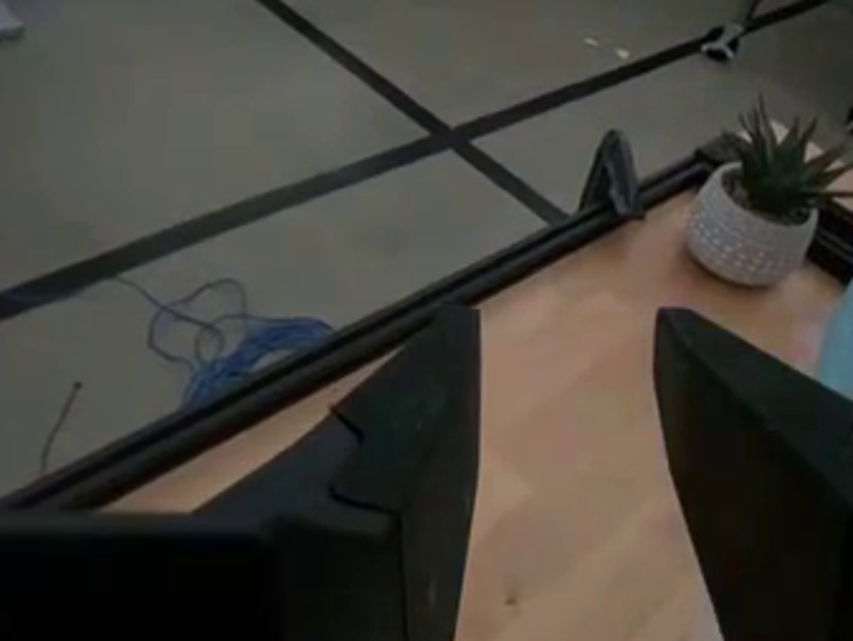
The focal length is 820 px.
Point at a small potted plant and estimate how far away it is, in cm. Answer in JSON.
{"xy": [763, 196], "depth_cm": 61.3}
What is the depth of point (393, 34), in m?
2.645
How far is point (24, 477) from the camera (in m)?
1.237
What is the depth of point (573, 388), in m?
0.518
